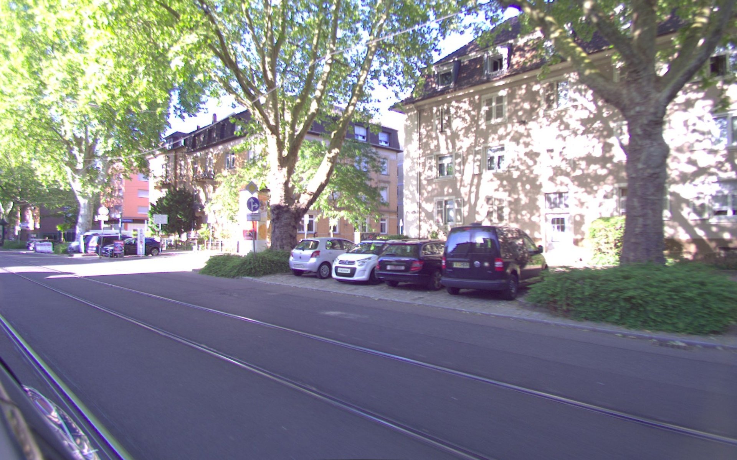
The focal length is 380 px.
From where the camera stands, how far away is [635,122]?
8.19m

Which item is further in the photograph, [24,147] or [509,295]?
[24,147]

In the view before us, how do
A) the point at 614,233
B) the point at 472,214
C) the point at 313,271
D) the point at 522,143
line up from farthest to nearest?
the point at 472,214 > the point at 522,143 > the point at 614,233 > the point at 313,271

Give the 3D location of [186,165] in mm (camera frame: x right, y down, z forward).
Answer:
(-22618, -7963, 49227)

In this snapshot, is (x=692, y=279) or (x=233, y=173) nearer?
(x=692, y=279)

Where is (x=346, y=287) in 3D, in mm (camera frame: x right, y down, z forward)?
(-520, 1798, 12080)

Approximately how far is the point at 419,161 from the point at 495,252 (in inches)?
687

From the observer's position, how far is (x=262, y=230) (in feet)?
66.0

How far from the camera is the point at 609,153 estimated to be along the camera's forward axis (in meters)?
18.6

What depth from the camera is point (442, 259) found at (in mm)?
9598

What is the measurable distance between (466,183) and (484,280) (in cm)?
1538

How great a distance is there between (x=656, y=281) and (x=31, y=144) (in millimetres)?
44965

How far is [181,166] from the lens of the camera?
50586mm

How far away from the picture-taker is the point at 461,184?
2365 cm

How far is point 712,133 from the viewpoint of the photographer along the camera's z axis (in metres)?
16.2

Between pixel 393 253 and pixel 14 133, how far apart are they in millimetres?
36801

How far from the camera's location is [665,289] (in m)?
6.71

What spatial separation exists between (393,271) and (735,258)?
15.0 metres

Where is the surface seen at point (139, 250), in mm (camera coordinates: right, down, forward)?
(-17323, 1680, 29741)

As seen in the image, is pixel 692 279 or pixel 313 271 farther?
pixel 313 271

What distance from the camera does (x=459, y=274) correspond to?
954cm

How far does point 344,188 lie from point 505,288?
20.2 meters

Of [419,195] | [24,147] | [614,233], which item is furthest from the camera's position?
[24,147]
